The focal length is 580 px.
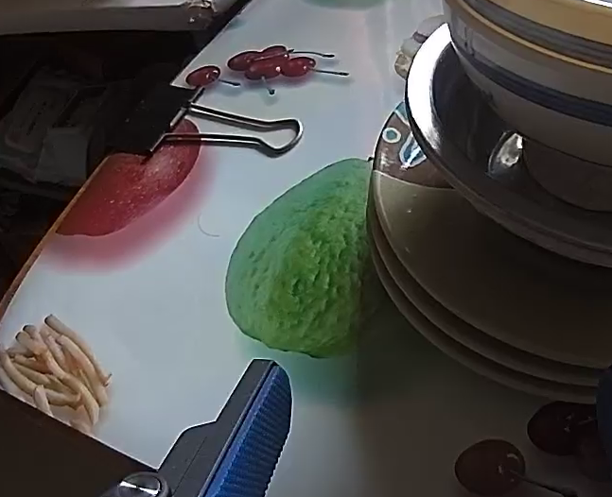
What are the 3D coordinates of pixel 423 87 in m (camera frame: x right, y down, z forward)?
(0.033, -0.047, 0.163)

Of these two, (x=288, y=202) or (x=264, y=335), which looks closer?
(x=264, y=335)

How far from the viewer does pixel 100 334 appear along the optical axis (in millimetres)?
203

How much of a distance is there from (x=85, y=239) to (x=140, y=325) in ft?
0.19

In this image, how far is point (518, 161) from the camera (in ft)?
0.59

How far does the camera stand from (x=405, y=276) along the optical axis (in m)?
0.16

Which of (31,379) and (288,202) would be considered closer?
(31,379)

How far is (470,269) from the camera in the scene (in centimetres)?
15.5

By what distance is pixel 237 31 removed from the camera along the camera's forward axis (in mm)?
325

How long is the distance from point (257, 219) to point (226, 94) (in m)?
0.09

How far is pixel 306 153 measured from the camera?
24.5 centimetres

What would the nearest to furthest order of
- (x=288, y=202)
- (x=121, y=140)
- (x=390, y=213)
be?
1. (x=390, y=213)
2. (x=288, y=202)
3. (x=121, y=140)

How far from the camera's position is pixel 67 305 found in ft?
0.70

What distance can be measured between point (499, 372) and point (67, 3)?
0.44m

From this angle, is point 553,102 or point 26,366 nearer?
point 553,102

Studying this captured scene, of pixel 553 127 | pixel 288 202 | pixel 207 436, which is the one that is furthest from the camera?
pixel 288 202

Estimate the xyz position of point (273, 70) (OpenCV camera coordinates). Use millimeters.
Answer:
(-19, -91, 291)

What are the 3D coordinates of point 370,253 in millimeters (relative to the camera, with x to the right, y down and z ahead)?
(23, 2, 206)

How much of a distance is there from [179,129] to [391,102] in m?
0.10

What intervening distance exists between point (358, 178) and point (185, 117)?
10.0cm

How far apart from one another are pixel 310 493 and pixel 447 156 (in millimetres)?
100

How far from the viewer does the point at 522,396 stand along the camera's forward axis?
16.0 cm

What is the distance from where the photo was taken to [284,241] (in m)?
0.22
